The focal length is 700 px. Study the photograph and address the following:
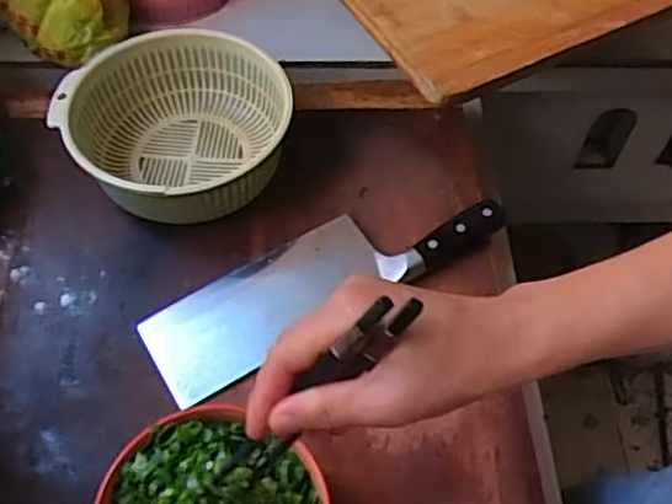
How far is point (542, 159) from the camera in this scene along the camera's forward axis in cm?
103.1

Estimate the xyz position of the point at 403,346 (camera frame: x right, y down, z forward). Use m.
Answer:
(0.030, 0.042, 0.312)

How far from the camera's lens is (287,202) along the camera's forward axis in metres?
0.65

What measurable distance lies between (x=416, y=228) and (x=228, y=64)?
24.7 cm

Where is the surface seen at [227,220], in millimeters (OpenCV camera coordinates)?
(-98, -28, 634)

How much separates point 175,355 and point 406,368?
30.2 centimetres

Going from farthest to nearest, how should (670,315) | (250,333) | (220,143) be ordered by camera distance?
(220,143) > (250,333) > (670,315)

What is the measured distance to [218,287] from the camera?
0.60 m

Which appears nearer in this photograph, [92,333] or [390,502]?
[390,502]

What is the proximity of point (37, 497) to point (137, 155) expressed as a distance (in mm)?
319

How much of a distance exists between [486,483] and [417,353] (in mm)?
255

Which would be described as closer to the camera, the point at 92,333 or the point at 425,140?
the point at 92,333

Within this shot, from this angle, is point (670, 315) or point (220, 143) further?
point (220, 143)

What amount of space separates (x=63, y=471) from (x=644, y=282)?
42.1 centimetres

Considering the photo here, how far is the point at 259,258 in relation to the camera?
24.29 inches

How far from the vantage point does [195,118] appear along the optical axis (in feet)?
2.32

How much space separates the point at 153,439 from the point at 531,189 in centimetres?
78.8

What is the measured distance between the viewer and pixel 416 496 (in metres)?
0.51

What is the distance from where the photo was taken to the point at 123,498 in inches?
17.78

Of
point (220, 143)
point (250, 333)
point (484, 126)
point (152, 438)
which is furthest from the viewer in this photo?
point (484, 126)

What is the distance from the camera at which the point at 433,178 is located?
677mm

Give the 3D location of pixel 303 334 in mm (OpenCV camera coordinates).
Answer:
(-15, 38, 324)

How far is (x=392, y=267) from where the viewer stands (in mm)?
602
